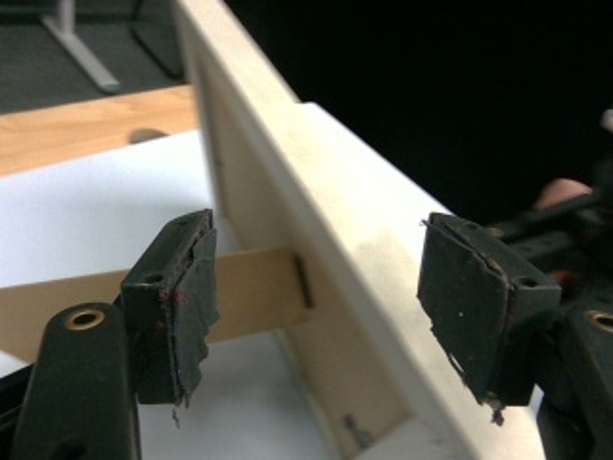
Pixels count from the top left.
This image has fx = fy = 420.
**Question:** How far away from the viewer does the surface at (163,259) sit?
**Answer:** 0.080 meters

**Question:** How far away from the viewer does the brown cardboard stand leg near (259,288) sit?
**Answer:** 0.202 meters

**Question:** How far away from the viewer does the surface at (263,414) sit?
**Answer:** 0.273 meters

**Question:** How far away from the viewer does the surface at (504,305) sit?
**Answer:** 0.073 meters

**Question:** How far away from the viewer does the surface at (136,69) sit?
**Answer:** 1.596 meters

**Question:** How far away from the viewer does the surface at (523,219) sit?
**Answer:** 0.207 meters

